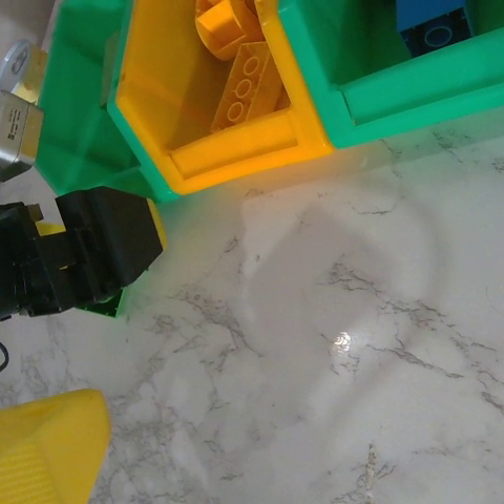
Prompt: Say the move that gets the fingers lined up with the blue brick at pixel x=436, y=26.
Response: 2.3 in right, 3.5 in up

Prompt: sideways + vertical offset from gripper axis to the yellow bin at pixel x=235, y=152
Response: 1.7 in left, 1.1 in up

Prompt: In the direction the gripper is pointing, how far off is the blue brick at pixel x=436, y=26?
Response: 5.9 in

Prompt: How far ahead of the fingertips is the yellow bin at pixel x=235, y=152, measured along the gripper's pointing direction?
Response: 6.6 in

